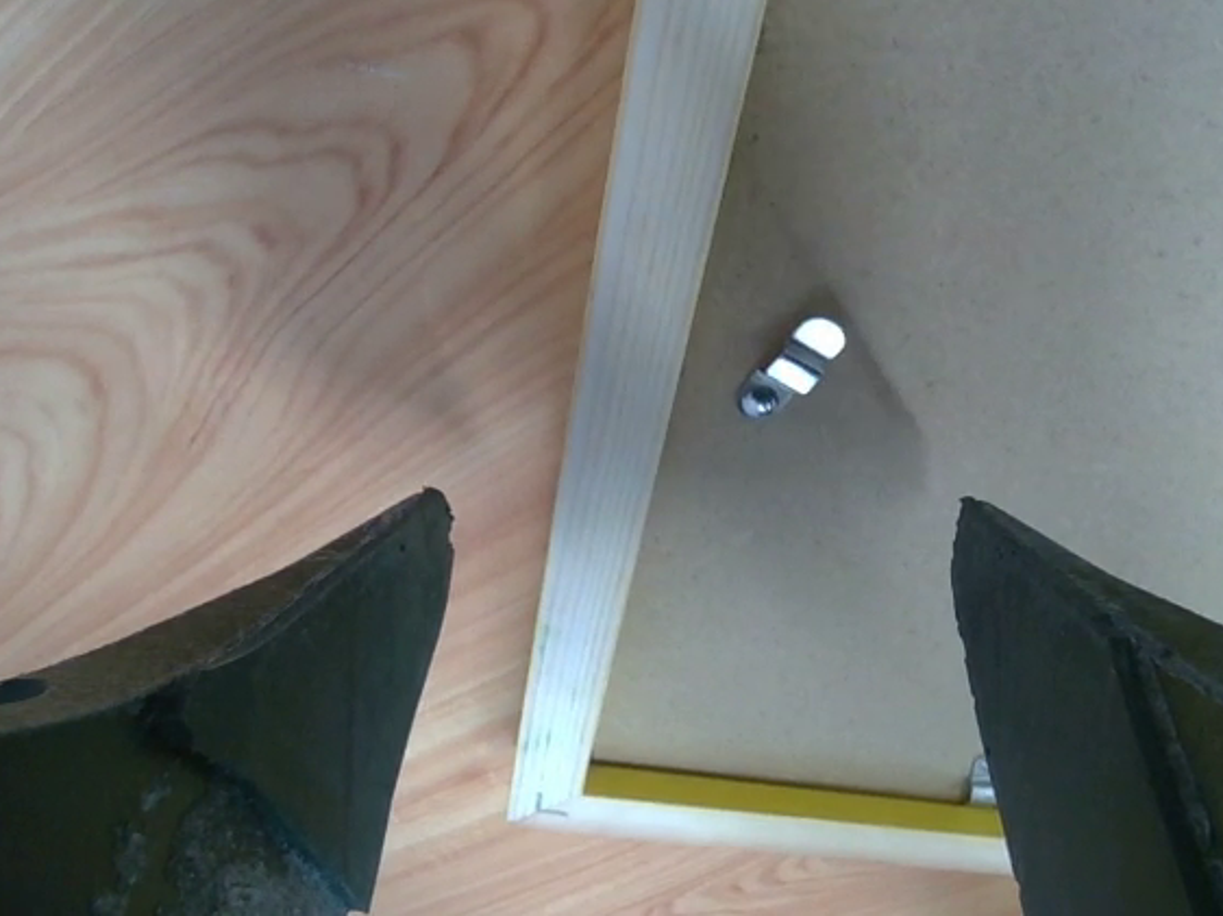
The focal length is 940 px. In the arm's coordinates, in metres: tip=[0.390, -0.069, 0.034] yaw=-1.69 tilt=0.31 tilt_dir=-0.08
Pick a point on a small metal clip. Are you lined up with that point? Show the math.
Small metal clip: pixel (788, 377)
Where the gripper would land: (700, 432)
Gap right in the picture ≈ 0.015 m
Gap up in the picture ≈ 0.014 m
Picture right, in the arm's axes = (cos(yaw), sin(yaw)) = (cos(-1.69), sin(-1.69)) = (-0.119, -0.993)
Picture up, in the arm's axes = (-sin(yaw), cos(yaw)) = (0.993, -0.119)
Move = gap right × picture right + gap up × picture up = 0.015 × (-0.119, -0.993) + 0.014 × (0.993, -0.119) = (0.012, -0.017) m
Target = tip + move = (0.390, -0.069) + (0.012, -0.017) = (0.402, -0.086) m
Length of the move = √(0.012² + (-0.017)²) = 0.021 m
Lined up (within 0.02 m)? 0.021 ≥ 0.02, so no
